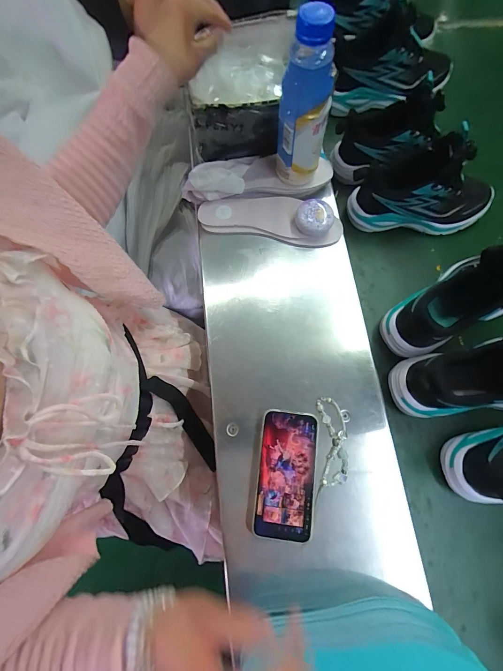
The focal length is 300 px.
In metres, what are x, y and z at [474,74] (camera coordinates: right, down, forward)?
(0.442, -0.518, 0.603)

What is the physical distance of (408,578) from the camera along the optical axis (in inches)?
14.52

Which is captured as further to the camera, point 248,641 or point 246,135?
point 246,135

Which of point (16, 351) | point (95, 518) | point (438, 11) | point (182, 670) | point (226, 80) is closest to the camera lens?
point (16, 351)

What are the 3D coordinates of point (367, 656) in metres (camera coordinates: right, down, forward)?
(0.108, 0.299, 0.282)

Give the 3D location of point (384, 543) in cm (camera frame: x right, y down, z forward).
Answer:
(16.4, 25.7, 37.5)

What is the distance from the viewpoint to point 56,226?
24.7cm

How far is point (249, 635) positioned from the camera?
0.687 ft

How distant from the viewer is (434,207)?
47.3cm

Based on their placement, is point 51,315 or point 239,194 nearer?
point 51,315

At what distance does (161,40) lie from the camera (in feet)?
1.204

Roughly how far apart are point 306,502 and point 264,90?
1.883 ft

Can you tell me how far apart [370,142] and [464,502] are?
21.39 inches

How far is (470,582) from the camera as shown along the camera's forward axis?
0.383 m

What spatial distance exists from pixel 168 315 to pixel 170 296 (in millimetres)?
314

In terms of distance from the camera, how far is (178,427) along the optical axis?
477 mm

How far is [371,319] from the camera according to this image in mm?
484

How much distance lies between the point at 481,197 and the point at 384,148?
172mm

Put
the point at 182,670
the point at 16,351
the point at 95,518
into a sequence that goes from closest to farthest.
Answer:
the point at 16,351 < the point at 182,670 < the point at 95,518

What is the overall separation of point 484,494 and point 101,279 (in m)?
0.500

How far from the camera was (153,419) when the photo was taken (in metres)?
0.432

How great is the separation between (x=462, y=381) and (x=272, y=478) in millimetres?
296
